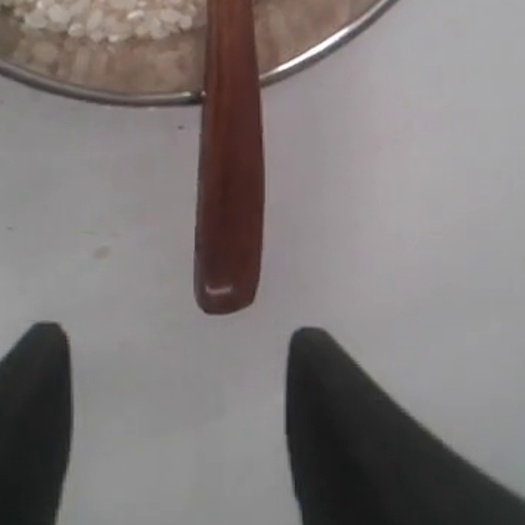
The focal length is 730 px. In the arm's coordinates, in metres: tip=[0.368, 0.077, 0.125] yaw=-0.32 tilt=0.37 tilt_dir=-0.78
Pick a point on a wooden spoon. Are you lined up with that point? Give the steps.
Wooden spoon: pixel (230, 205)
Going straight down, the gripper lands at: (49, 135)
Gap right in the picture ≈ 0.027 m
Gap up in the picture ≈ 0.012 m, ignoring height (the point only appears below the landing spot because of the viewpoint)
Picture right, in the arm's axes = (cos(yaw), sin(yaw)) = (cos(-0.32), sin(-0.32)) = (0.949, -0.315)
Picture up, in the arm's axes = (-sin(yaw), cos(yaw)) = (0.315, 0.949)
Move = gap right · picture right + gap up · picture up = 0.027 · (0.949, -0.315) + 0.012 · (0.315, 0.949) = (0.029, 0.003) m
Goal = tip + move = (0.368, 0.077) + (0.029, 0.003) = (0.397, 0.080) m
Length of the move = √(0.029² + 0.003²) = 0.029 m
Lined up (within 0.02 m)? 0.029 ≥ 0.02, so no
